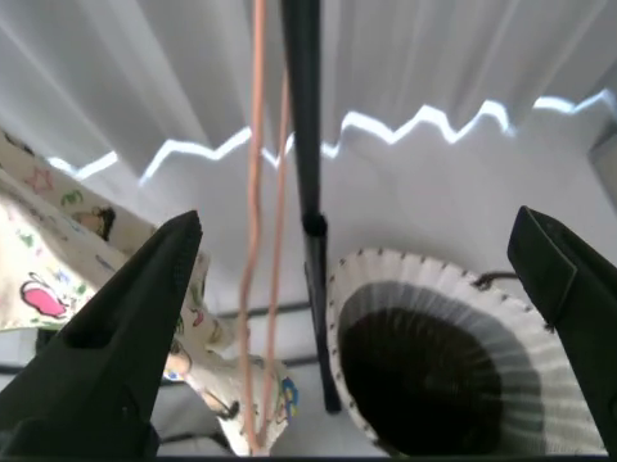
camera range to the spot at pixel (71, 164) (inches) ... 51.5
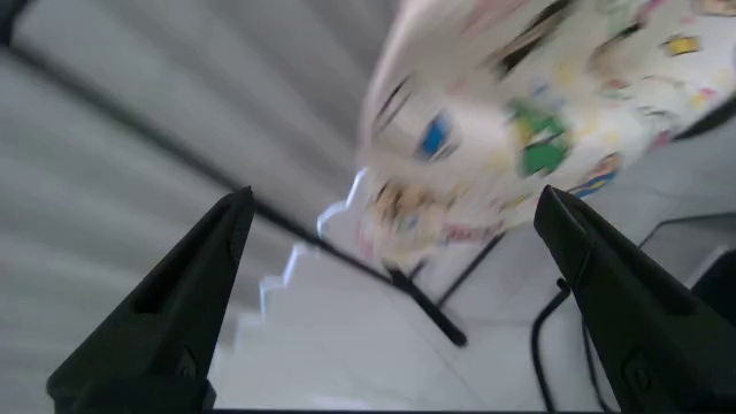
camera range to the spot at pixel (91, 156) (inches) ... 40.9
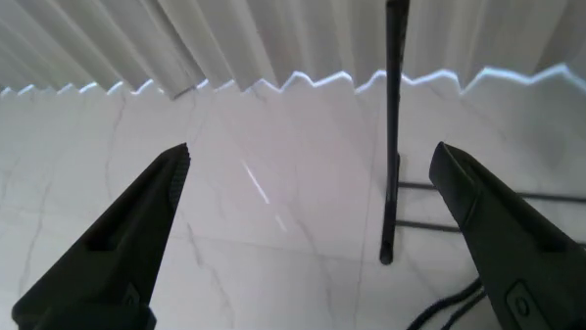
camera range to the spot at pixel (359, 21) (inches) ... 47.1
